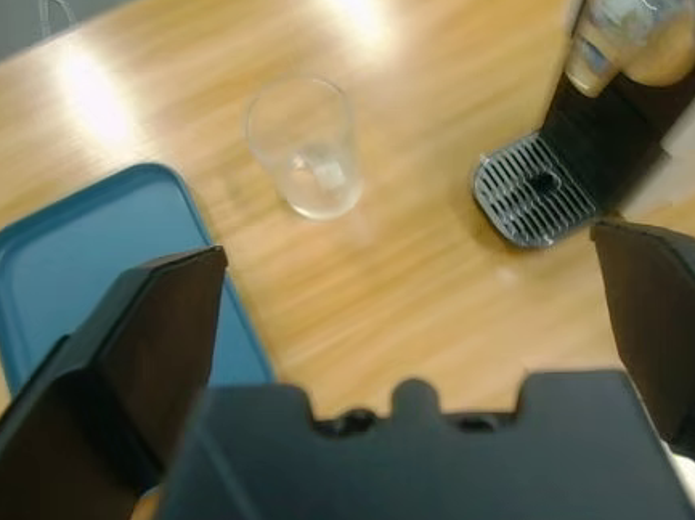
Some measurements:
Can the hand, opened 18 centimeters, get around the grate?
yep
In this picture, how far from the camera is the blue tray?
37.7 centimeters
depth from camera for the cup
39.3 centimeters
